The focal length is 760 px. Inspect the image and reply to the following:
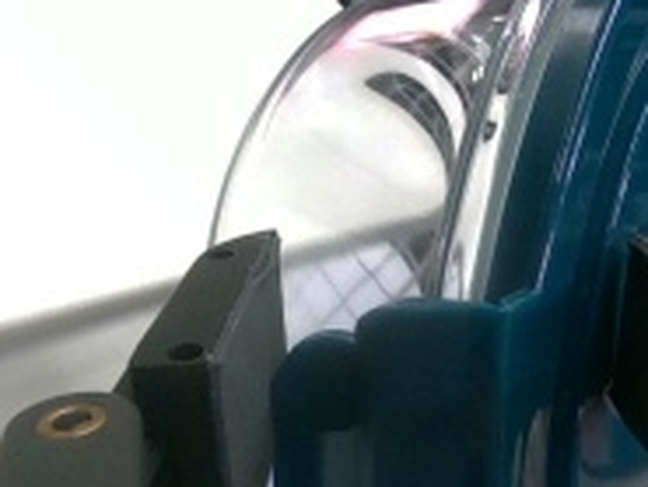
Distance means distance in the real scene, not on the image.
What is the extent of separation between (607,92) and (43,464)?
3.34 inches

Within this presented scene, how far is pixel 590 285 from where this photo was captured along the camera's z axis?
106mm

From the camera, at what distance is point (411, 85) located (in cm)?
14.2

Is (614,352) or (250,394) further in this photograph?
(614,352)

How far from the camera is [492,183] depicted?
10.2 centimetres

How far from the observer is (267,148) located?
17.1 cm

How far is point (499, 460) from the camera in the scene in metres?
0.089

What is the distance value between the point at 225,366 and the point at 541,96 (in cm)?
5.6

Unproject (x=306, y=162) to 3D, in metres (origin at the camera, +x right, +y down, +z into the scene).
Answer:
(-0.003, -0.017, 0.164)

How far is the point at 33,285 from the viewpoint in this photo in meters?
0.403

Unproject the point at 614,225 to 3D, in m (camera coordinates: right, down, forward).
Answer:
(0.045, -0.003, 0.113)

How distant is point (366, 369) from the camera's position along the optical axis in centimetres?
9.3

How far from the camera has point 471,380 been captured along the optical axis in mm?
88

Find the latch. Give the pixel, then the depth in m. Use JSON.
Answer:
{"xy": [432, 432], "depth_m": 0.090}

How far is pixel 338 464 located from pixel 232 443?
0.074 ft

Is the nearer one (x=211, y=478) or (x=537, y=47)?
(x=211, y=478)

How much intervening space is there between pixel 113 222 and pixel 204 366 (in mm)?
377

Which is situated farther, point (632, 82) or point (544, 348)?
point (632, 82)
